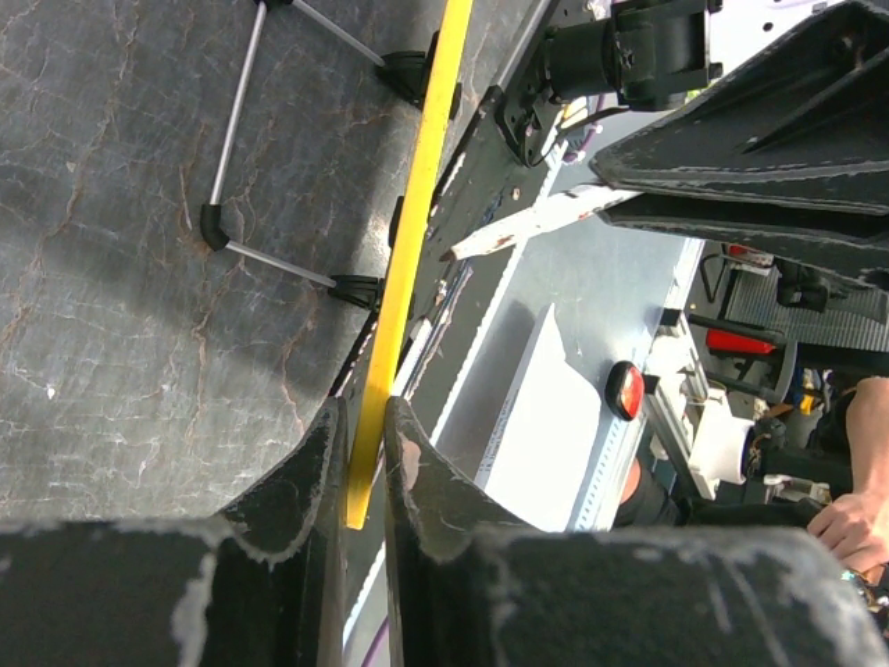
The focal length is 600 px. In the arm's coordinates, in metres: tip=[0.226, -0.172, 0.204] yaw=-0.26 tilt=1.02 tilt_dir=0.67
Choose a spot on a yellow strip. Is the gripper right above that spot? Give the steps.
Yellow strip: at (452, 40)
Spot straight below the gripper: (81, 336)
Error right in the picture ≈ 0.020 m
Error up in the picture ≈ 0.090 m
Picture right, in the arm's axes = (cos(yaw), sin(yaw)) = (cos(-0.26), sin(-0.26)) = (0.966, -0.257)
Picture up, in the arm's axes = (-sin(yaw), cos(yaw)) = (0.257, 0.966)
Move = error right × picture right + error up × picture up = 0.020 × (0.966, -0.257) + 0.090 × (0.257, 0.966) = (0.042, 0.082) m
Target = tip + move = (0.226, -0.172) + (0.042, 0.082) = (0.268, -0.090) m
Distance to move = √(0.042² + 0.082²) = 0.092 m
Lined up (within 0.02 m)? 0.092 ≥ 0.02, so no
